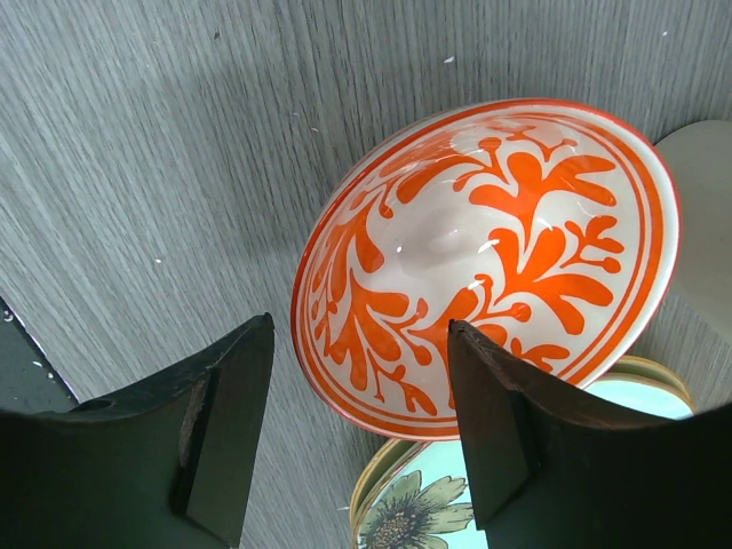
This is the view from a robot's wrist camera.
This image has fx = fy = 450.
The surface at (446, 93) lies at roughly 0.151 metres from the camera.
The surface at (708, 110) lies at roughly 0.173 metres from the camera.
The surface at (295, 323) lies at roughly 0.119 metres from the camera.
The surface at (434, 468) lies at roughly 0.229 metres from the camera.
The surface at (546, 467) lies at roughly 0.069 metres from the camera.
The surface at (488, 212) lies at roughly 0.162 metres from the camera.
